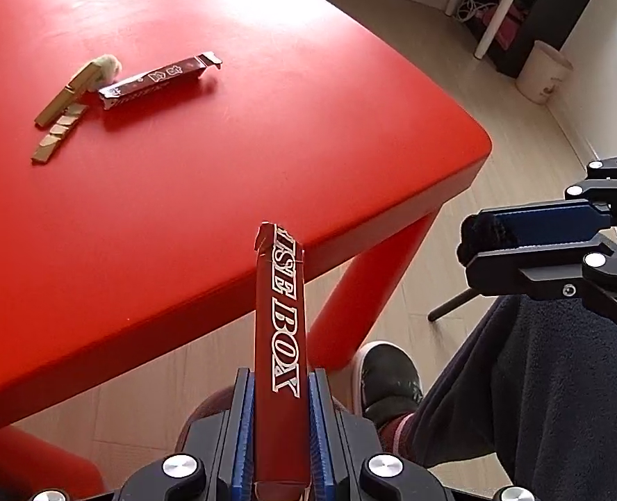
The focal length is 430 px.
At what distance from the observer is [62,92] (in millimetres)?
243

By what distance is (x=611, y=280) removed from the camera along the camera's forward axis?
0.359ft

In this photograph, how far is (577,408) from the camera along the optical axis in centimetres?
21.3

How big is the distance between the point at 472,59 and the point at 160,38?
1653 millimetres

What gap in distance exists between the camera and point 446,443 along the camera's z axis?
381 millimetres

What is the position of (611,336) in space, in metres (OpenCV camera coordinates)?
(0.180, 0.047, 0.203)

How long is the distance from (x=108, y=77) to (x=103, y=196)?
0.352ft

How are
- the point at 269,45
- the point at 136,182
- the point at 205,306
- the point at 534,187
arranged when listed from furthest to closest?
1. the point at 534,187
2. the point at 269,45
3. the point at 136,182
4. the point at 205,306

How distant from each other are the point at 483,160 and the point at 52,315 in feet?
1.06

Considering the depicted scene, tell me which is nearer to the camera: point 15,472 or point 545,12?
point 15,472

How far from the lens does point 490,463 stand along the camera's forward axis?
25.73 inches

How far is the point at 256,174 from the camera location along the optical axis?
0.818ft

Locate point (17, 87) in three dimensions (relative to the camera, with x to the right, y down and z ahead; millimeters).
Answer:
(-220, -131, 255)

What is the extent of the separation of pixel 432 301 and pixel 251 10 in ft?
2.08

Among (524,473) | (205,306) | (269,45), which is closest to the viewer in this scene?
(205,306)

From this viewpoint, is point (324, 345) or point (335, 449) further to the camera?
point (324, 345)

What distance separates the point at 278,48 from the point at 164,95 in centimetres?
12.3

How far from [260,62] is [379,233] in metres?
0.17

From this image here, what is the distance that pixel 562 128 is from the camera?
148.7 centimetres

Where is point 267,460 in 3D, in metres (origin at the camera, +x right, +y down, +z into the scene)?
(-0.010, 0.052, 0.097)

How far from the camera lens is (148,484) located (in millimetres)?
67

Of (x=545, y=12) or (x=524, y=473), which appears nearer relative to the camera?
(x=524, y=473)

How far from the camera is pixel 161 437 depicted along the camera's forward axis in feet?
1.84
